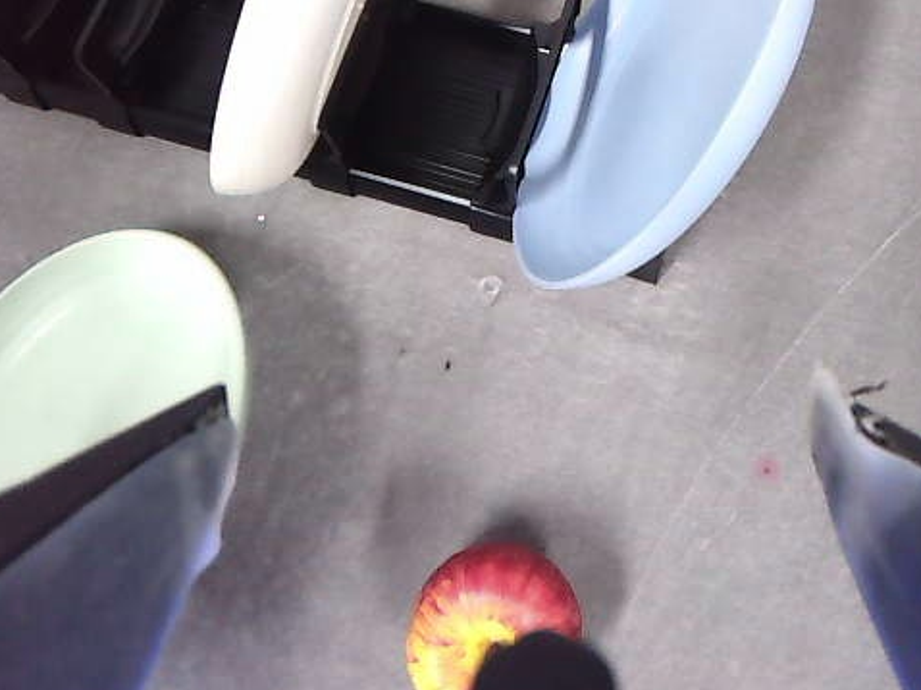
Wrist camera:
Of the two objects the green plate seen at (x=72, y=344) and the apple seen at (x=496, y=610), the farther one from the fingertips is the green plate.
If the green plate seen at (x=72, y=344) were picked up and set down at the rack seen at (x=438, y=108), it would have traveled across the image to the right.
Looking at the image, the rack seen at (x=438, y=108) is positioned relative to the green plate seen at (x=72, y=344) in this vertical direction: up.
